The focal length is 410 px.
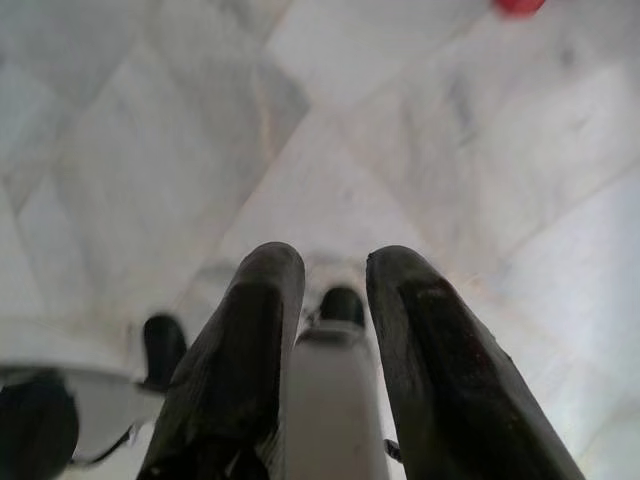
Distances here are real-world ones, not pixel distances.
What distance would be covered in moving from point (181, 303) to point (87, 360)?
200 mm

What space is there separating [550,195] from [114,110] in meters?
0.737

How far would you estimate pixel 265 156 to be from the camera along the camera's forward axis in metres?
0.656

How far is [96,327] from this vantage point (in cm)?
69.3

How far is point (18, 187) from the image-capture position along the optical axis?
730mm

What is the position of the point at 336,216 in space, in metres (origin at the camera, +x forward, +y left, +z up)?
(0.641, -0.028, 0.026)

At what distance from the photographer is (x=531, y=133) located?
0.609m

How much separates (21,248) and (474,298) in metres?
0.774

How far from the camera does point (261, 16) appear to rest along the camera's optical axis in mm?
661

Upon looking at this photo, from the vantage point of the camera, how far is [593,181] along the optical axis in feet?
1.966

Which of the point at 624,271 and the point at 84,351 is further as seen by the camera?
the point at 84,351

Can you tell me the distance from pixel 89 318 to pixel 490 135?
2.382 ft

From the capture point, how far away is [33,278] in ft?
2.327

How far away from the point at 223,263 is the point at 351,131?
29.7cm

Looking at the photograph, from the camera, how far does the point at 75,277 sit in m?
0.699

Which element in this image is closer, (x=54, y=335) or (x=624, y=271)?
(x=624, y=271)

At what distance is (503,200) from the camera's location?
613 millimetres

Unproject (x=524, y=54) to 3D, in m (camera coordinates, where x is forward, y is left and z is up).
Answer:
(0.609, -0.311, 0.269)

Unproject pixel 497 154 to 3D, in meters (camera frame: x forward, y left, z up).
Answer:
(0.614, -0.272, 0.119)

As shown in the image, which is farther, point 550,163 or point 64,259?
point 64,259

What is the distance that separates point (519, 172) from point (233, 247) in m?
0.462
